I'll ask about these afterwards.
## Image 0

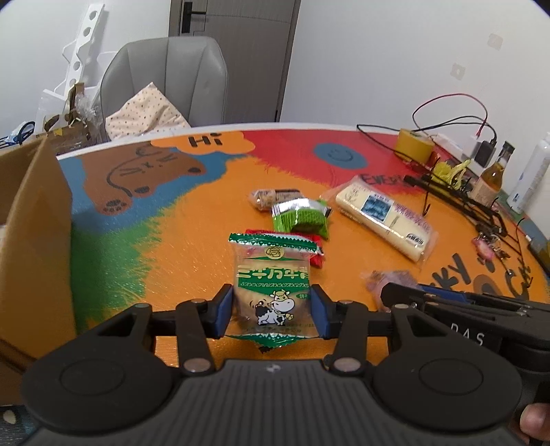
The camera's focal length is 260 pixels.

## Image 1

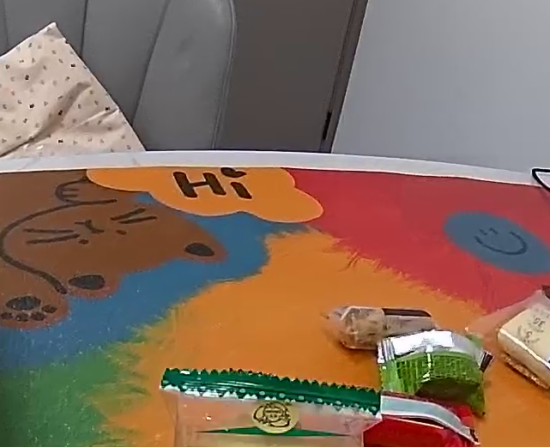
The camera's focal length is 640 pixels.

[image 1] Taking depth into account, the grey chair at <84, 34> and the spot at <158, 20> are 12.2 centimeters apart.
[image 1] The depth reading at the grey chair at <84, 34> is 98.0 centimeters.
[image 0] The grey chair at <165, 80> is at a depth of 78.2 centimeters.
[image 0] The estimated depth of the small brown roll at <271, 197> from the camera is 26.3 centimeters.
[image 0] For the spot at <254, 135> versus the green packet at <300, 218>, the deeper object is the spot at <254, 135>.
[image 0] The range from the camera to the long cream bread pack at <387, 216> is 26.0 centimeters.
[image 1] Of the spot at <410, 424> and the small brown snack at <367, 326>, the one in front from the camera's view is the spot at <410, 424>.
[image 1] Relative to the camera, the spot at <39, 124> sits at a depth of 90.7 centimeters.
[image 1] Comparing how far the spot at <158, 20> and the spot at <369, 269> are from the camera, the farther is the spot at <158, 20>.
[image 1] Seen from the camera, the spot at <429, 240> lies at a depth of 45.3 centimeters.
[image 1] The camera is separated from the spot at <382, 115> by 188.7 centimeters.
